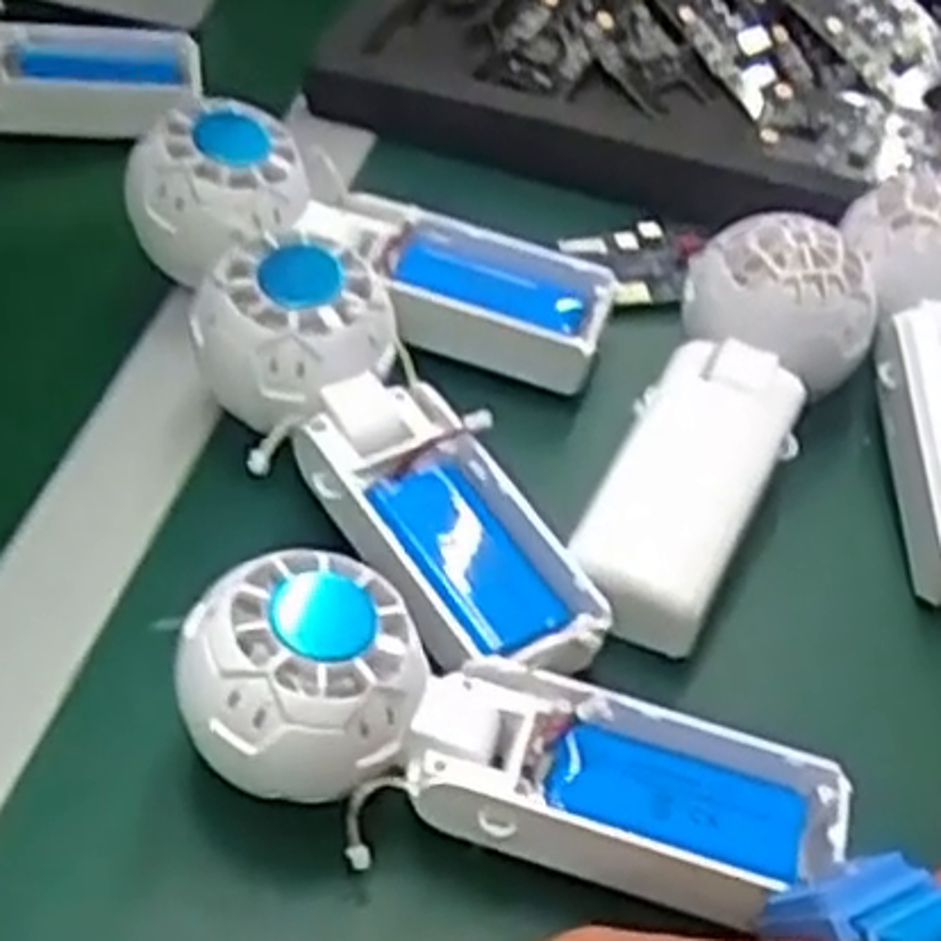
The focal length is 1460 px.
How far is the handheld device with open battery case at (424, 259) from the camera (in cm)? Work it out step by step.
Opposite edges: (126, 166), (614, 307)
Real size ≈ 18.0 cm
Apparent size = √((614 - 126)² + (307 - 166)²) = 508 px
Depth = focal length × real size / apparent size = 1460 × 18.0 / 508 = 51.7 cm
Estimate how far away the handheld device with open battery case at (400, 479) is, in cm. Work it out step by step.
Opposite edges: (255, 243), (569, 674)
Real size ≈ 16.5 cm
Apparent size = √((569 - 255)² + (674 - 243)²) = 533 px
Depth = focal length × real size / apparent size = 1460 × 16.5 / 533 = 45.2 cm
